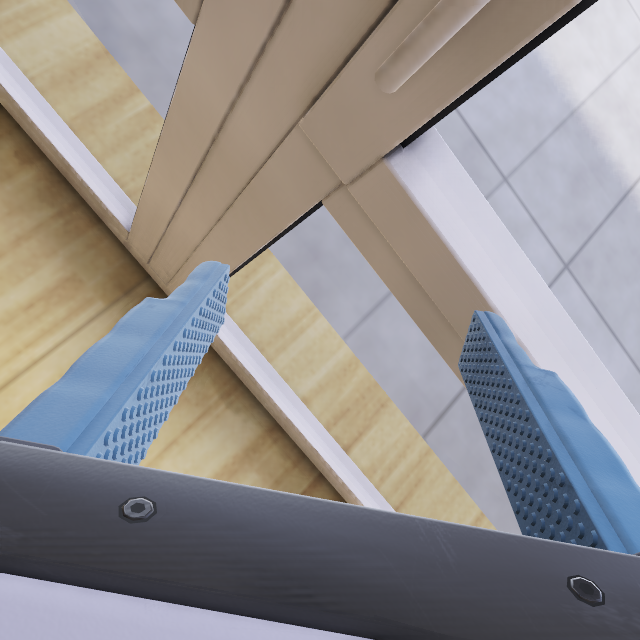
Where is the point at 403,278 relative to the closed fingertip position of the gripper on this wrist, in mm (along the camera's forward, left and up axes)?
(394, -82, 44)

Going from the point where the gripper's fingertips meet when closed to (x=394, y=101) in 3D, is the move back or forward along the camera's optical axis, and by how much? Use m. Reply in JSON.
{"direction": "forward", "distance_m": 0.215}

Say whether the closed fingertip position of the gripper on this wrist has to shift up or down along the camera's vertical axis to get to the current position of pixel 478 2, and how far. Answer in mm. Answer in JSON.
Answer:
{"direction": "up", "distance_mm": 157}

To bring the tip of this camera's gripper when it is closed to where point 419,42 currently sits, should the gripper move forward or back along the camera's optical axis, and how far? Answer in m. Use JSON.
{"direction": "forward", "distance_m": 0.100}

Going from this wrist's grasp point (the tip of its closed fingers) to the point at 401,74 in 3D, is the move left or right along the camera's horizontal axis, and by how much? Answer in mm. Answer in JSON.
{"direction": "right", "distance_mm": 40}

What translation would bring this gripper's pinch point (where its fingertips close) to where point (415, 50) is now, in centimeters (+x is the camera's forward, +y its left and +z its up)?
(10.5, -4.5, 15.3)

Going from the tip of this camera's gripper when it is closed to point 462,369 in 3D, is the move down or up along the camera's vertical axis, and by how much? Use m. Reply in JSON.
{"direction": "down", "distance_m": 0.020}

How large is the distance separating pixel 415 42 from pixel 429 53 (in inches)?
0.40

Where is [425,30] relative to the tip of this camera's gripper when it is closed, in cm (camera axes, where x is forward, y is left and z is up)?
(9.3, -4.8, 15.8)

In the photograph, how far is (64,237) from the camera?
1.357 metres

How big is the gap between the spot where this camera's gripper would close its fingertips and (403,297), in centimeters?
42.9

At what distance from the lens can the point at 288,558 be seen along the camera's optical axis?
0.067 m

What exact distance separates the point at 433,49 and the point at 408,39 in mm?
17

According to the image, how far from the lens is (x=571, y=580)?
2.81 inches

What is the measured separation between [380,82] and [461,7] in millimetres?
78

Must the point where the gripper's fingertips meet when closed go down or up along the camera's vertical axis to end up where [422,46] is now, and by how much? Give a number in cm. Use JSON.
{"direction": "up", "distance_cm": 15.3}

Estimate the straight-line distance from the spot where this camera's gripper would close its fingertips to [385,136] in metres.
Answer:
0.293

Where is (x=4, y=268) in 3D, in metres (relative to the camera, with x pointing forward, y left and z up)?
(1.295, 0.748, 0.122)

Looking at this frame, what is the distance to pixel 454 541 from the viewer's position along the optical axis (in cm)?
7.4

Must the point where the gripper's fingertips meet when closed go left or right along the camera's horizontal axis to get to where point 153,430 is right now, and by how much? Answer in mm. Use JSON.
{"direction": "left", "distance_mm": 52}
